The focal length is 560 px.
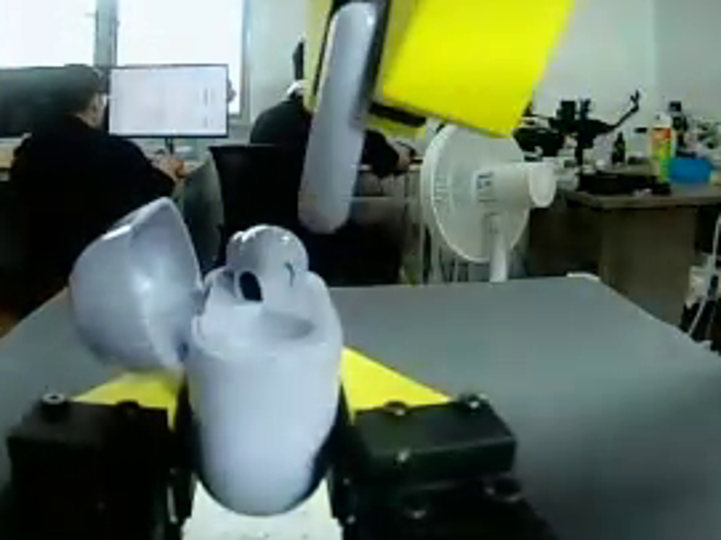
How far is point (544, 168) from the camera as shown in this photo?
1.138 metres

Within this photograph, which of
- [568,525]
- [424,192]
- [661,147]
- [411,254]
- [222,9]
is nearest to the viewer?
[568,525]

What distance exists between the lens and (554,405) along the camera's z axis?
1.361 ft

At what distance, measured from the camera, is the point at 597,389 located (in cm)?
43.6

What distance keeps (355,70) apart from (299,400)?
0.052m

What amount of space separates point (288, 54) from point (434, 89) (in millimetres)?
2877

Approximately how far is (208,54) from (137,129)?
721 millimetres

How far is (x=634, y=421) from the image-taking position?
0.382 meters

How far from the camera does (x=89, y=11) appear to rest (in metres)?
2.586

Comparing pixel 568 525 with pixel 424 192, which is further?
pixel 424 192

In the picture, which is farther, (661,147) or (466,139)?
(661,147)

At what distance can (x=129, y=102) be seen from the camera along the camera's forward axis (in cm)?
224.8

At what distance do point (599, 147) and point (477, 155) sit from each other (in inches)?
66.70

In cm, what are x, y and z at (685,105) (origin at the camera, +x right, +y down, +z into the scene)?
(199.1, -83.9, 286.1)

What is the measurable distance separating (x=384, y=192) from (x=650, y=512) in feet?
6.871

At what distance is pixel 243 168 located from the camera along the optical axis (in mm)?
1675

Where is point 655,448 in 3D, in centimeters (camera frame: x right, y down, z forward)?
(20.9, 13.5, 34.3)

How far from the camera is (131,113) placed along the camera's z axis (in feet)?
7.420

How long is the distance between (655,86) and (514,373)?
3.052 m

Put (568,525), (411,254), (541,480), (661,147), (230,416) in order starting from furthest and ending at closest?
(411,254)
(661,147)
(541,480)
(568,525)
(230,416)

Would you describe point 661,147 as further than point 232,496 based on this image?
Yes

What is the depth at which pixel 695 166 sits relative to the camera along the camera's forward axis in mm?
1863

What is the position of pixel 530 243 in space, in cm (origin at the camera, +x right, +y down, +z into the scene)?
(60.8, -7.3, 194.2)
